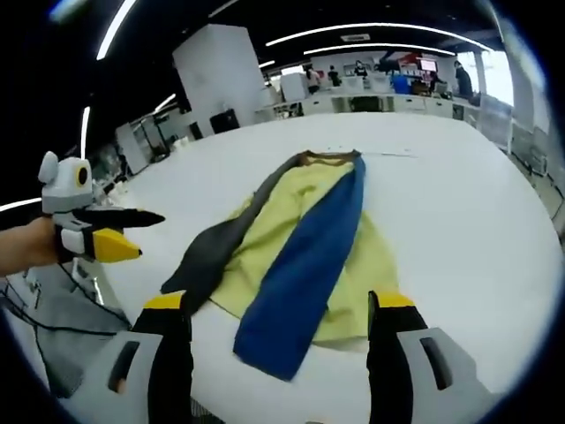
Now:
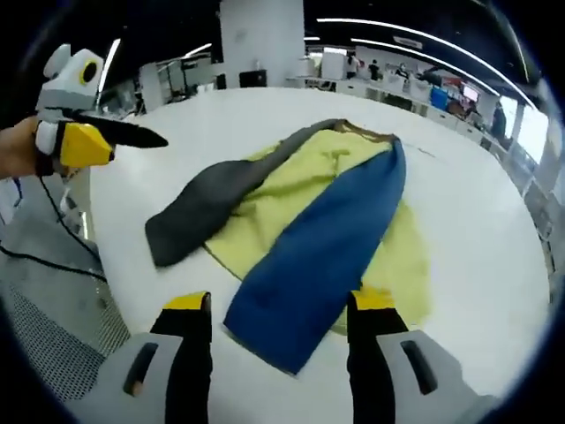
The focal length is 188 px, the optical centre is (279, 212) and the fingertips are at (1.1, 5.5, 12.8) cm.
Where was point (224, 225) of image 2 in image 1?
[221, 280]
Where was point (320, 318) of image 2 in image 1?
[303, 335]
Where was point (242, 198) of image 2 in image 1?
[230, 256]
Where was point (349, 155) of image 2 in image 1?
[313, 191]
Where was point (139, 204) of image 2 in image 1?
[151, 273]
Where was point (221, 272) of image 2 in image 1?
[225, 316]
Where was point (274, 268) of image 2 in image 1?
[264, 304]
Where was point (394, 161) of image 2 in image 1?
[353, 182]
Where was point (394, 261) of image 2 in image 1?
[360, 278]
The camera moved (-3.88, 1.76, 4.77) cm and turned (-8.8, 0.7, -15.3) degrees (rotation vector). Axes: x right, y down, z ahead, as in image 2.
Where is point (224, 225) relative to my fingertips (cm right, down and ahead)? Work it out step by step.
Match in image 1: (221, 280)
Lens distortion: too large to triangulate
Estimated depth ≈ 19.3 cm
Right of the camera ≈ -5.8 cm
Down from the camera ≈ 1.4 cm
Offset = (right, down, depth) - fingertips = (-5.8, 1.4, 19.3) - (1.1, 5.5, 12.8) = (-6.9, -4.1, 6.5) cm
Between the fingers? no
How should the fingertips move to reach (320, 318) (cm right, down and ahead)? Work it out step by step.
Match in image 1: (303, 335)
Lens distortion: too large to triangulate
Estimated depth ≈ 12.0 cm
Right of the camera ≈ 3.1 cm
Down from the camera ≈ 7.8 cm
Offset = (right, down, depth) - fingertips = (3.1, 7.8, 12.0) - (1.1, 5.5, 12.8) = (2.0, 2.3, -0.8) cm
Between the fingers? no
